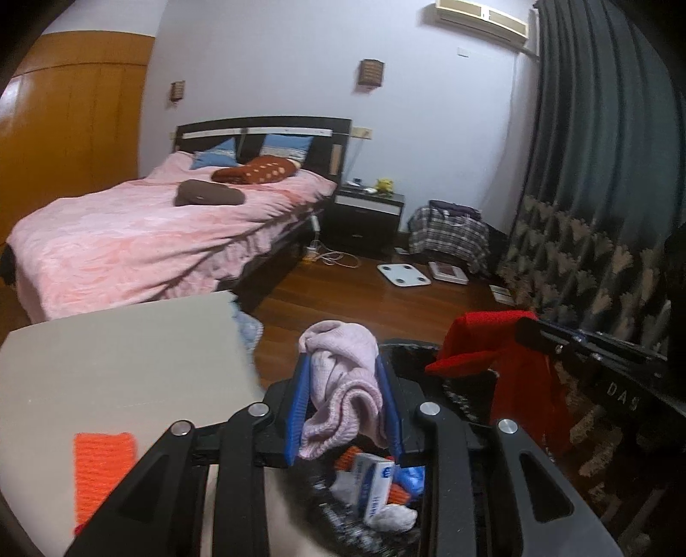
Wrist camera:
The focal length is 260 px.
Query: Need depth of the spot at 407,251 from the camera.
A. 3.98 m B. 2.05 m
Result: B
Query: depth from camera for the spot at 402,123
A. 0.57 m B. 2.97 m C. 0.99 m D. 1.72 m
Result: D
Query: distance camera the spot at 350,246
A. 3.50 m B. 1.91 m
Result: B
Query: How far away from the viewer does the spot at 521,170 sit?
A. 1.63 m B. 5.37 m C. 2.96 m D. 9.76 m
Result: A
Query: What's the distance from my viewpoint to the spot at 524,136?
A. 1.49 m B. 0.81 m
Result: A
